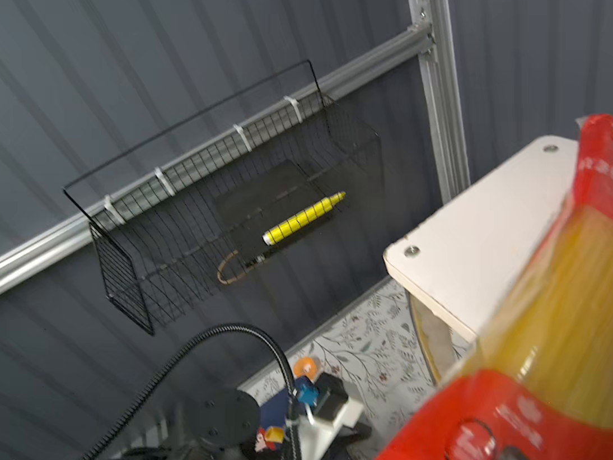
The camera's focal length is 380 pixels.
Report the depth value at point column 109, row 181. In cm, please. about 55 centimeters
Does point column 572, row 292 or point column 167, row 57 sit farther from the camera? point column 167, row 57
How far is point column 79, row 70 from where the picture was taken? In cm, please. about 50 centimeters
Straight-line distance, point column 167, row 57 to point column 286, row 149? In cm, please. about 19 centimeters
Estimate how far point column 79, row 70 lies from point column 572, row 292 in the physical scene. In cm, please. about 55 centimeters
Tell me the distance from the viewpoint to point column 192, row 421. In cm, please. about 32 centimeters
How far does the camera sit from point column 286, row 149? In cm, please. about 61 centimeters
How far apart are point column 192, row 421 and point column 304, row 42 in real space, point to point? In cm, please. about 50 centimeters
